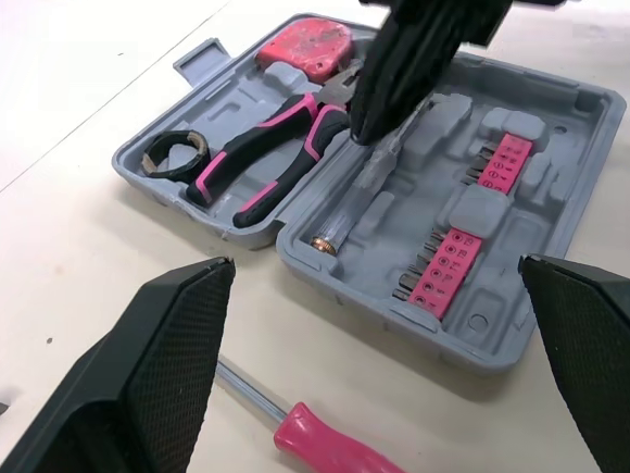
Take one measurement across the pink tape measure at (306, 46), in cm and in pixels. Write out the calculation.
Physical span ~ 6.3 cm
Edges: (273, 38), (350, 58)
Span in pixels = sqrt((350 - 273)**2 + (58 - 38)**2) = 80 px
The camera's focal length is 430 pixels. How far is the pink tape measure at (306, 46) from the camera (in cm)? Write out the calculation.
Distance = focal length * physical span / span in pixels = 430 * 6.3 / 80 = 33.9 cm
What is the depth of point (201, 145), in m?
0.26
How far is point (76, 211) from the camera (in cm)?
27.2
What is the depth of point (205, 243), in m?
0.24
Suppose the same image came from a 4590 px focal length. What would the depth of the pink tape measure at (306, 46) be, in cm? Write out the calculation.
Distance = focal length * physical span / span in pixels = 4590 * 6.3 / 80 = 361.5 cm
